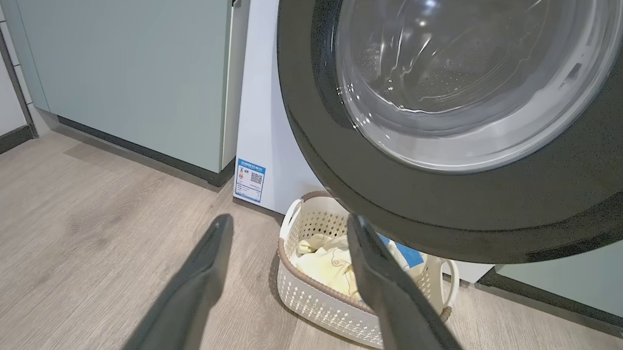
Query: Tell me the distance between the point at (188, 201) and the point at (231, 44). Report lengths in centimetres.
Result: around 41.4 centimetres
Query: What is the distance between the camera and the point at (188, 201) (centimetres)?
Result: around 74.0 centimetres
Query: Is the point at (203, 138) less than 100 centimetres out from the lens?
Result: yes
